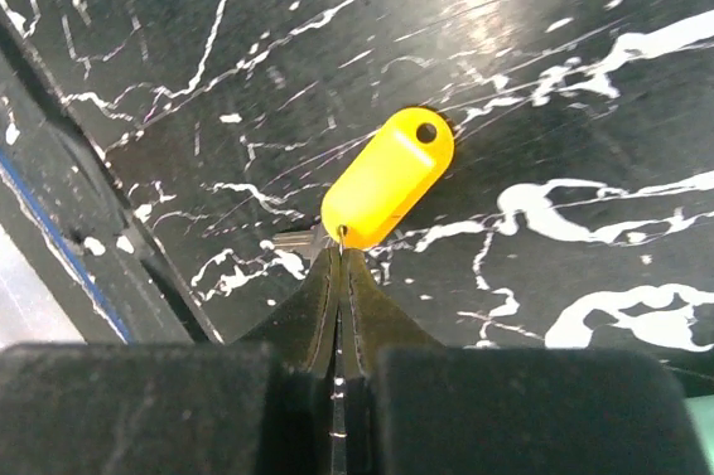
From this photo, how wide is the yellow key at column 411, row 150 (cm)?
Approximately 2.1 cm.

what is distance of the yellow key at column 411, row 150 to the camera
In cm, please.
Approximately 13.9 cm.

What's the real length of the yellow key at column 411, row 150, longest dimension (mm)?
Approximately 47 mm.

